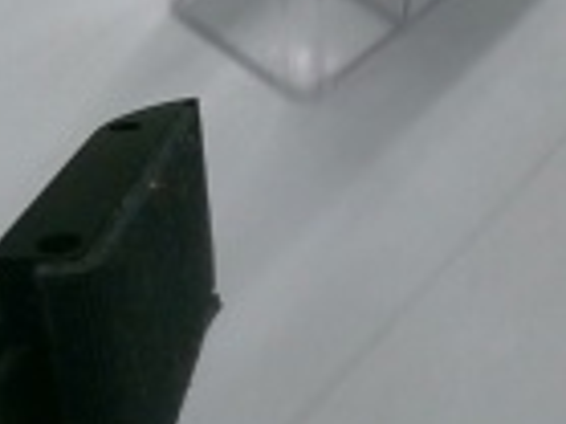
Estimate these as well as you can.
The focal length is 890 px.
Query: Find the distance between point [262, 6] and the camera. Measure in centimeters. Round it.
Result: 24 cm
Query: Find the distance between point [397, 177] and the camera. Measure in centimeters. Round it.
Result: 23 cm
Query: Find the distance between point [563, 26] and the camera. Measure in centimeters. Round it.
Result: 26 cm
